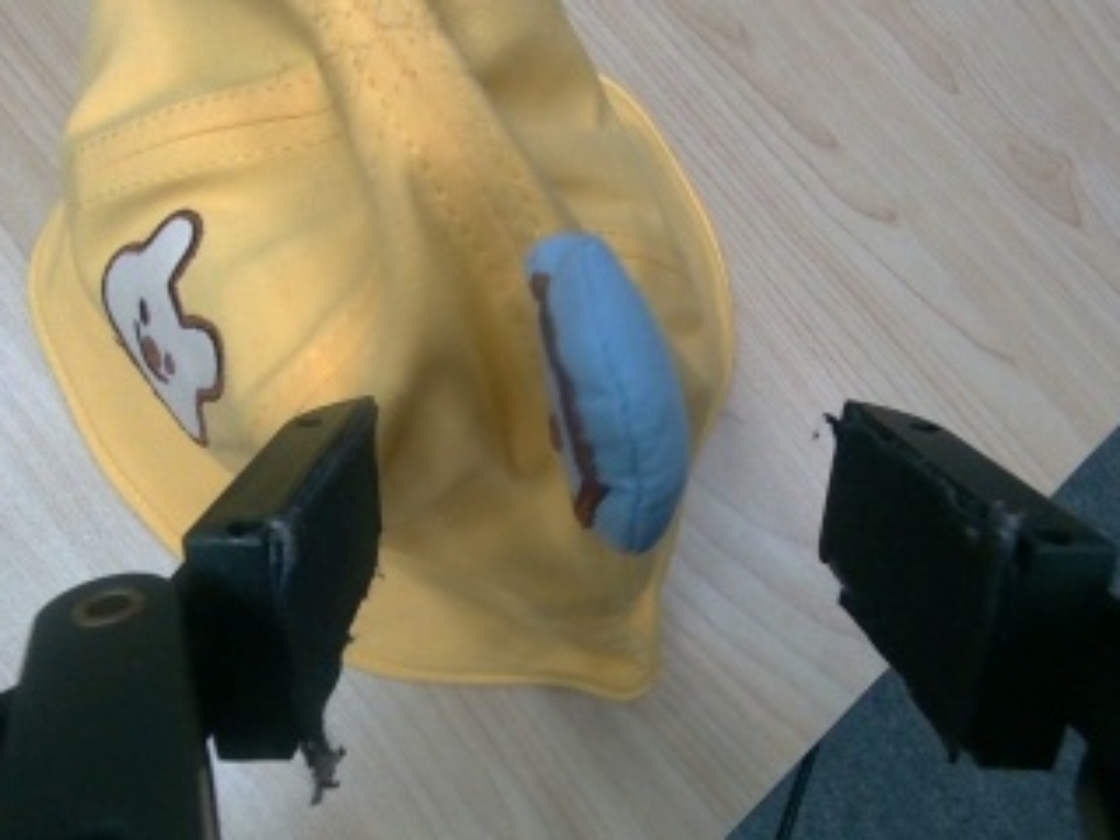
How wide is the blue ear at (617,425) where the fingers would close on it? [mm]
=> 16 mm
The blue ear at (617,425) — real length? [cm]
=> 4.1 cm
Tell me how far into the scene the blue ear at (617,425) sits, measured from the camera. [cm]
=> 9.1 cm
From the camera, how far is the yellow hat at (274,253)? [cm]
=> 13.4 cm
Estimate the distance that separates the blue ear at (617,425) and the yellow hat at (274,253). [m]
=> 0.077 m
